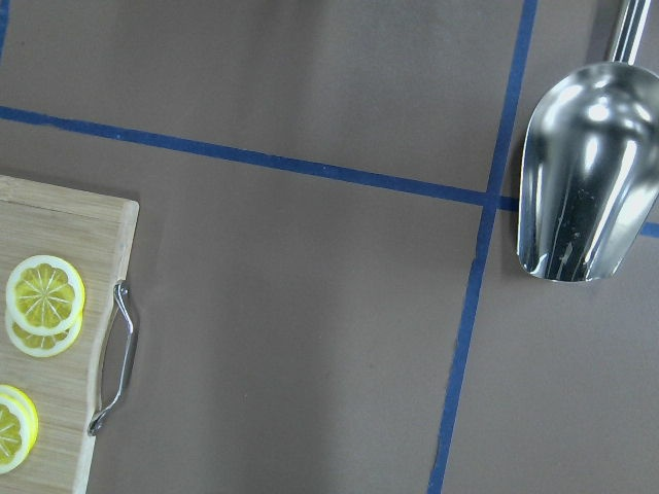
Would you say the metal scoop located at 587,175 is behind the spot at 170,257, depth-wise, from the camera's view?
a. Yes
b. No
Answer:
b
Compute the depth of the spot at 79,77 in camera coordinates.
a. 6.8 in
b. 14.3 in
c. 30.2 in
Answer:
b
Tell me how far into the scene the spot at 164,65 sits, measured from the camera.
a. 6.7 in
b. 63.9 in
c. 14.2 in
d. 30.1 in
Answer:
c
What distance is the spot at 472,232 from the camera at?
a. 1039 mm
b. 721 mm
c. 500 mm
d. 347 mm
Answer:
d
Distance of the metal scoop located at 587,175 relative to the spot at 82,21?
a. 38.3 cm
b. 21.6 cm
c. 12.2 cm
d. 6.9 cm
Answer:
a
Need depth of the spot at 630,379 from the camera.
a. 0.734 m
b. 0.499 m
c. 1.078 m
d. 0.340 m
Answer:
d
